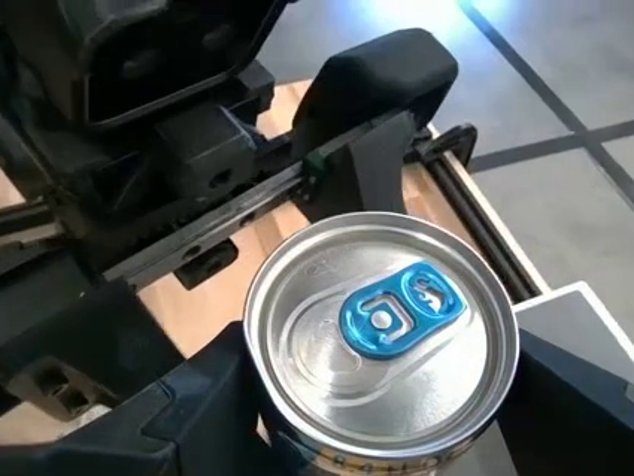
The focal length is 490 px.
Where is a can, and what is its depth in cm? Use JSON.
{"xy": [381, 333], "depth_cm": 9.2}
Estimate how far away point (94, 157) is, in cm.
11.8
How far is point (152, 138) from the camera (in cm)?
12.2
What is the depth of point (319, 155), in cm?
15.1
